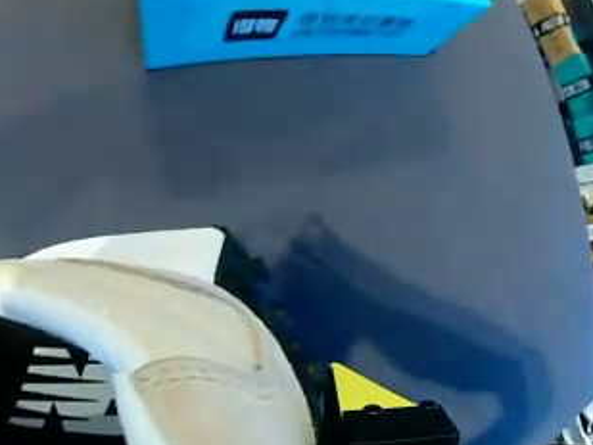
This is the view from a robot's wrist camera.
How much extra distance from the camera does pixel (586, 392) have compared with pixel (4, 183)? Roughly is fine. Write numbers in words.
twenty-four centimetres
How much extra distance from the camera does pixel (428, 37) have compared with pixel (119, 131)? Roughly is fine. Write numbers in words.
eight centimetres
How much extra distance from the camera does pixel (551, 125) have compared with pixel (405, 256)? Roughly is fine. Write numbers in words.
fourteen centimetres
Tell me how far into the scene pixel (0, 252) sits, measured from the camera. Roughly is fine. Write numbers in words.
thirty-two centimetres
